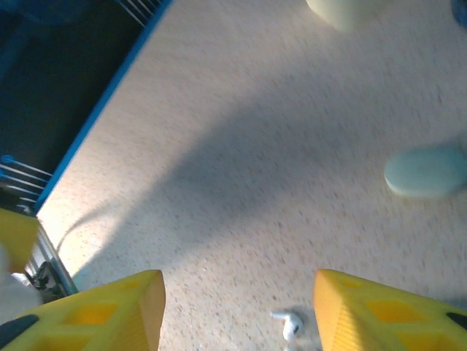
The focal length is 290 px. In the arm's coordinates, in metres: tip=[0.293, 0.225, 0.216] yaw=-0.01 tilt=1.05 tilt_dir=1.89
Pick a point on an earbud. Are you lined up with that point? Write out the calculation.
Earbud: pixel (290, 322)
Where the gripper would land if lowered straight down: (355, 314)
Error right in the image ≈ -0.054 m
Error up in the image ≈ -0.005 m
Image right, in the arm's axes = (cos(yaw), sin(yaw)) = (cos(-0.01), sin(-0.01)) = (1.000, -0.010)
Image up, in the arm's axes = (-sin(yaw), cos(yaw)) = (0.010, 1.000)
Move = error right × image right + error up × image up = -0.054 × (1.000, -0.010) + (-0.005) × (0.010, 1.000) = (-0.054, -0.004) m
Goal = tip + move = (0.293, 0.225) + (-0.054, -0.004) = (0.239, 0.221) m
Length of the move = √((-0.054)² + (-0.004)²) = 0.054 m
Lined up (within 0.02 m)? 0.054 ≥ 0.02, so no
